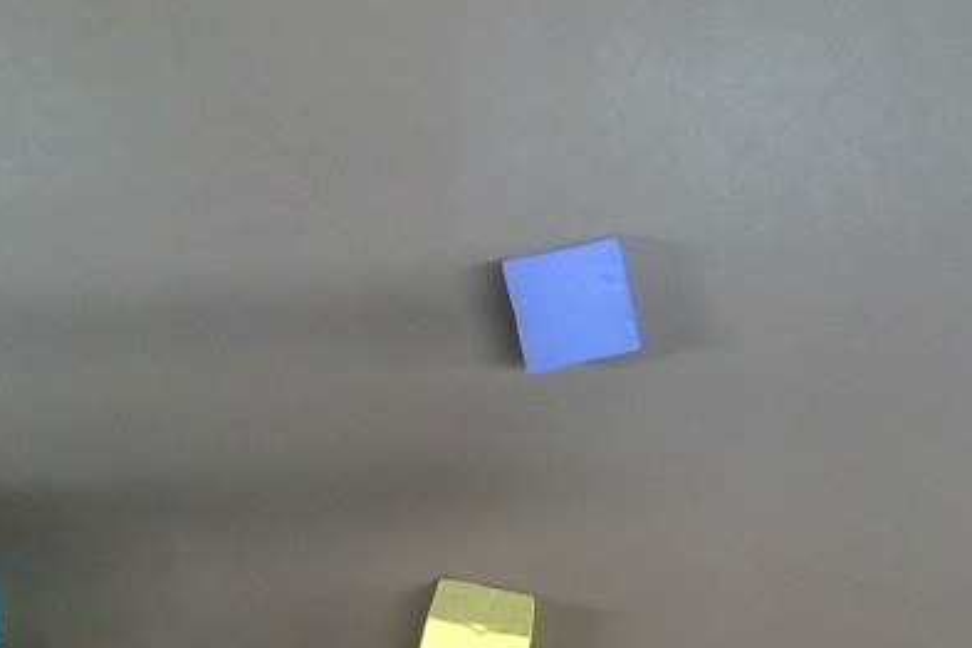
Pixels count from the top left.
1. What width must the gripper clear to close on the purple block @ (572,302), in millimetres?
Somewhere near 58 millimetres.
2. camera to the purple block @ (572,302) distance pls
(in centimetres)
48.3 centimetres from the camera.
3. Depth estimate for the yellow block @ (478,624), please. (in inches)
About 20.7 inches.
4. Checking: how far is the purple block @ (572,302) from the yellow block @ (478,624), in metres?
About 0.185 metres, straight-line.
